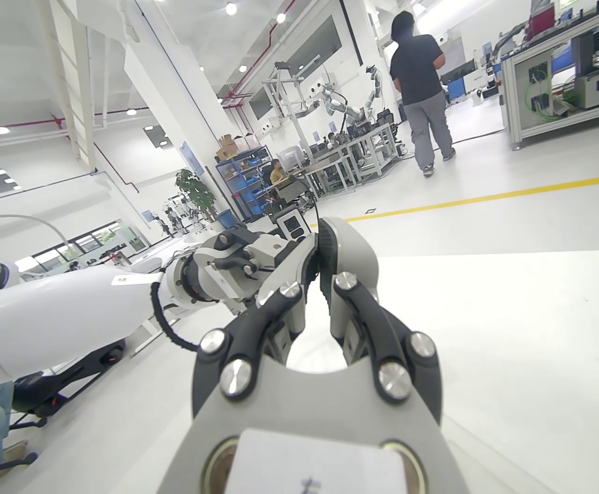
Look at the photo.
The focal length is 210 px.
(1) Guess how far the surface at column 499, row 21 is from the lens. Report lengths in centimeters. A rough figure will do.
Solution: 430 centimeters
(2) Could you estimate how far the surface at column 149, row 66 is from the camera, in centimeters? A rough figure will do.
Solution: 387 centimeters
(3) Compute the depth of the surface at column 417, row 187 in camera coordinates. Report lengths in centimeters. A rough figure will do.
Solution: 264 centimeters
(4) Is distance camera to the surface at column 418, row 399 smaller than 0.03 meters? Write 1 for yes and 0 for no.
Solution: 0
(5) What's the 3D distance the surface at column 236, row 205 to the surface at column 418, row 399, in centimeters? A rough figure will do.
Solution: 533 centimeters
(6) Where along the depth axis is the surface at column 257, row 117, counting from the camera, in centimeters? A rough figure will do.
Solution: 635 centimeters
